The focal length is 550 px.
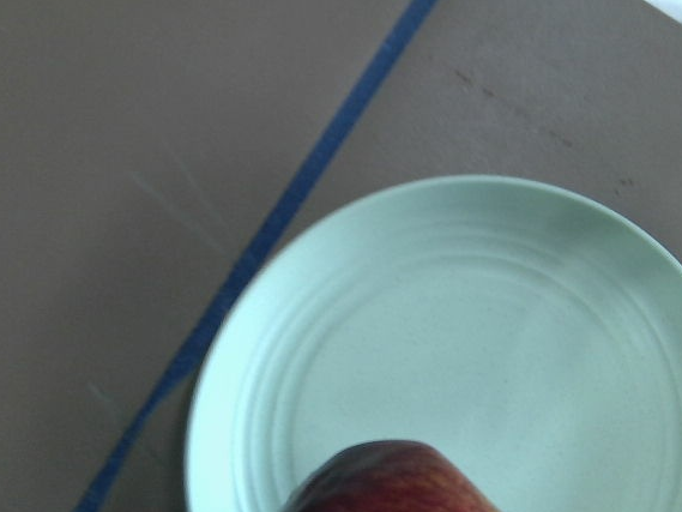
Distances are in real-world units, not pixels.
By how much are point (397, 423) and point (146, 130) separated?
6.80 inches

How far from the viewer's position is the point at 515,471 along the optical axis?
0.242 meters

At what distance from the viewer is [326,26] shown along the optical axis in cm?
25.7

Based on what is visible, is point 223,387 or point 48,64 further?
point 48,64

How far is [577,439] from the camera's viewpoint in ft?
0.795

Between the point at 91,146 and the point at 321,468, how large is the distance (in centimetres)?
17.4

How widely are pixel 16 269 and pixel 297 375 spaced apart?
134 mm

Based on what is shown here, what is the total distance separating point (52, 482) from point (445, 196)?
21.2 centimetres

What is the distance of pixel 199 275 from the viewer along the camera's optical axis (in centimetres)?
25.1

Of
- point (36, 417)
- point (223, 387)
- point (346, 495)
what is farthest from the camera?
point (36, 417)

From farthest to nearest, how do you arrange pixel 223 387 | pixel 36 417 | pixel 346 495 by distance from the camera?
pixel 36 417, pixel 223 387, pixel 346 495

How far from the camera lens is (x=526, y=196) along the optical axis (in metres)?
0.226

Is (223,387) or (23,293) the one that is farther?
(23,293)

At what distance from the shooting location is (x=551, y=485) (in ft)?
0.794

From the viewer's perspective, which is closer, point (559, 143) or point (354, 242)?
point (354, 242)

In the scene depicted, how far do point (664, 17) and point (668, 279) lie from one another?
5.09 inches

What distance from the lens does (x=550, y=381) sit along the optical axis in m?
0.244

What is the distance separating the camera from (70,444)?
247 millimetres

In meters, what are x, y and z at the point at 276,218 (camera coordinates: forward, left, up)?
(0.253, 0.029, 0.017)

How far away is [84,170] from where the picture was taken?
0.252 metres

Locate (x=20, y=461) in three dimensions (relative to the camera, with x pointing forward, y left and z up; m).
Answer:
(0.246, 0.141, -0.091)

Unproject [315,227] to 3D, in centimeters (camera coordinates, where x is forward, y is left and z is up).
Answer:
(22.0, 1.0, 1.1)

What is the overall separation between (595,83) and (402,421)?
180 mm
